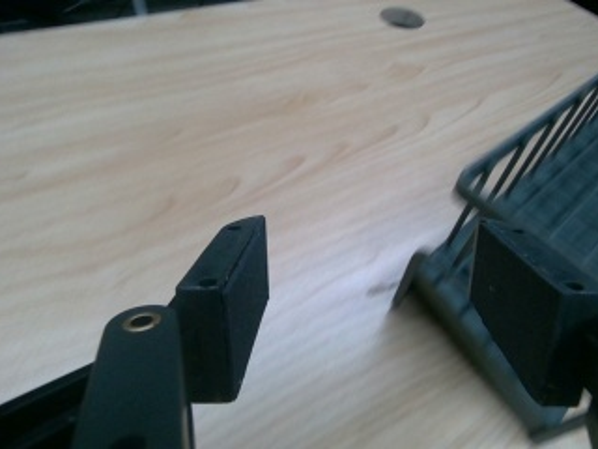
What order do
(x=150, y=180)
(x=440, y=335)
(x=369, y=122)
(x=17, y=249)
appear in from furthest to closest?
(x=369, y=122)
(x=150, y=180)
(x=17, y=249)
(x=440, y=335)

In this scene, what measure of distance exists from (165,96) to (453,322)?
0.268 m

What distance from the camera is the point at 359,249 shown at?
247mm

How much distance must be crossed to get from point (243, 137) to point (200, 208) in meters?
0.072

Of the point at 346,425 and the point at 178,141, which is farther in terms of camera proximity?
the point at 178,141

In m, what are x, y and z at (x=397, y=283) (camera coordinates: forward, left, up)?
(0.234, -0.058, -0.034)

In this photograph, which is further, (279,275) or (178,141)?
(178,141)

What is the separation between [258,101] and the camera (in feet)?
1.082

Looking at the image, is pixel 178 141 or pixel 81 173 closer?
pixel 81 173

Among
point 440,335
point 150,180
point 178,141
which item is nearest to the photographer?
point 440,335

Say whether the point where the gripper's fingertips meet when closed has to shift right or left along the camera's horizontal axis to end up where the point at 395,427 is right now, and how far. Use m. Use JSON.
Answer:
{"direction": "right", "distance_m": 0.027}

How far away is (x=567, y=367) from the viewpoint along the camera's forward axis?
6.7 centimetres

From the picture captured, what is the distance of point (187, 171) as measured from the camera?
279 mm

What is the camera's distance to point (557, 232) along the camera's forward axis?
0.836 ft

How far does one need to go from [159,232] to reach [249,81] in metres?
0.166

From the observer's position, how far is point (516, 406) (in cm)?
19.1

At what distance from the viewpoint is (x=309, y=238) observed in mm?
250

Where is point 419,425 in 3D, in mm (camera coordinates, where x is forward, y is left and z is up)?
(188, -57, -95)

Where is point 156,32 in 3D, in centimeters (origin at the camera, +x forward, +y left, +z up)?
(38.6, 13.2, 17.8)

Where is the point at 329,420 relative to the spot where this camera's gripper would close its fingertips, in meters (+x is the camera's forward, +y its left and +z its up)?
(0.076, 0.004, -0.084)

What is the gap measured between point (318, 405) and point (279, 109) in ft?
0.732

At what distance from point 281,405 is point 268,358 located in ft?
0.077

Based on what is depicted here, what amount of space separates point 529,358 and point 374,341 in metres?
0.144

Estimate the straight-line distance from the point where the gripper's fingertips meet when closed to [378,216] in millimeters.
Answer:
156

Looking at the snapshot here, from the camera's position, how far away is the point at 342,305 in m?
0.224

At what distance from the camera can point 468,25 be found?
1.436ft

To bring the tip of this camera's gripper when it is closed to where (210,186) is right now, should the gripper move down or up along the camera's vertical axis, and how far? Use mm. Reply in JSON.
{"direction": "up", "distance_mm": 33}
